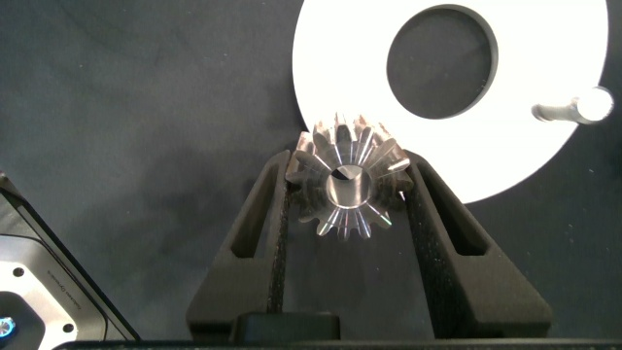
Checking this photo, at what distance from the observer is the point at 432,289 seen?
0.286 feet

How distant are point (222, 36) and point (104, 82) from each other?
0.071 meters

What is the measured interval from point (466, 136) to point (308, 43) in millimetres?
86

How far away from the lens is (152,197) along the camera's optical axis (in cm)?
18.4

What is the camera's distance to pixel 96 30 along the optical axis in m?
0.163

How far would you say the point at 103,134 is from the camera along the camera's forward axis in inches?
6.98

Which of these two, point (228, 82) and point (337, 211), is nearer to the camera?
point (337, 211)

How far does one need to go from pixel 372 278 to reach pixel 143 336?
15.8cm

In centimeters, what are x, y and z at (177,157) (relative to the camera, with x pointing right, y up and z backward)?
(-7.7, 1.0, -17.6)

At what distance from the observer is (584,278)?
0.556ft

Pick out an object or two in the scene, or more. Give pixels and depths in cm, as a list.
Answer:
- gear (346, 185): 11.0 cm

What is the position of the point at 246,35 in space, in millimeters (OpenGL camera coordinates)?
(-34, 69, -156)

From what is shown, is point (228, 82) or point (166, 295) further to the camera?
point (166, 295)

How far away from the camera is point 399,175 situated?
10.4 cm

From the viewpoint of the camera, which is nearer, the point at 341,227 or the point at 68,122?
the point at 341,227

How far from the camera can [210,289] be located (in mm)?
69

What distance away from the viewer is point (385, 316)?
187 millimetres

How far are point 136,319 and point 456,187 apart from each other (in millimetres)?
214
